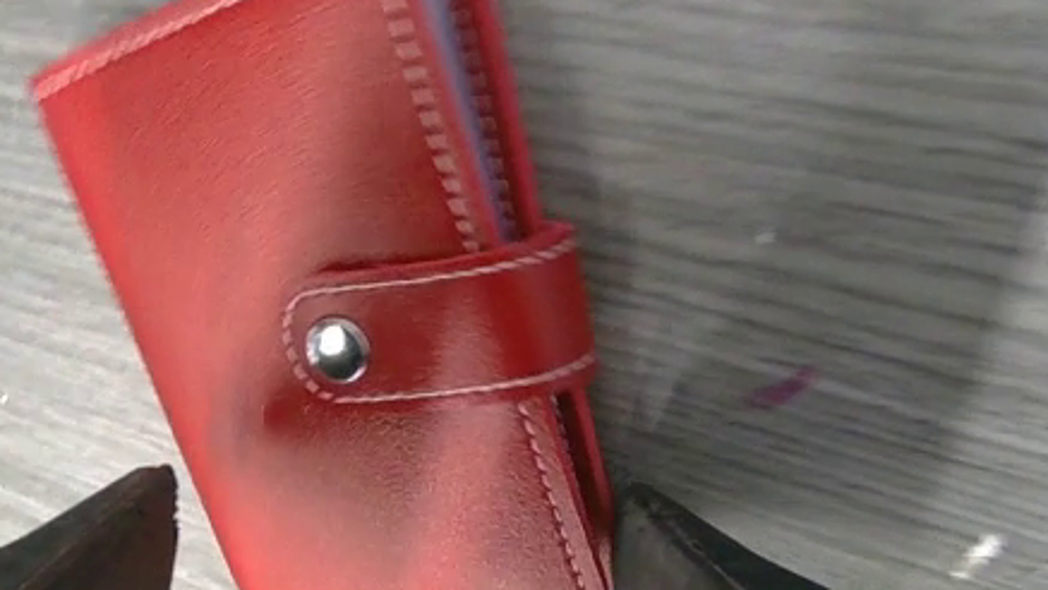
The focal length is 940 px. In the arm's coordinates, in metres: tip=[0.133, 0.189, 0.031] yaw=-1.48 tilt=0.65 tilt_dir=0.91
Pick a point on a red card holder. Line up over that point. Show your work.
Red card holder: pixel (293, 157)
Spot straight below the gripper: (389, 498)
Offset right in the picture ≈ -0.012 m
Offset up in the picture ≈ 0.053 m
Picture right, in the arm's axes = (cos(yaw), sin(yaw)) = (cos(-1.48), sin(-1.48)) = (0.091, -0.996)
Picture up, in the arm's axes = (-sin(yaw), cos(yaw)) = (0.996, 0.091)
Move = offset right × picture right + offset up × picture up = -0.012 × (0.091, -0.996) + 0.053 × (0.996, 0.091) = (0.052, 0.017) m
Target = tip + move = (0.133, 0.189) + (0.052, 0.017) = (0.185, 0.206) m
Length of the move = √(0.052² + 0.017²) = 0.055 m
Lined up to begin with (within 0.02 m)? 0.055 ≥ 0.02, so no
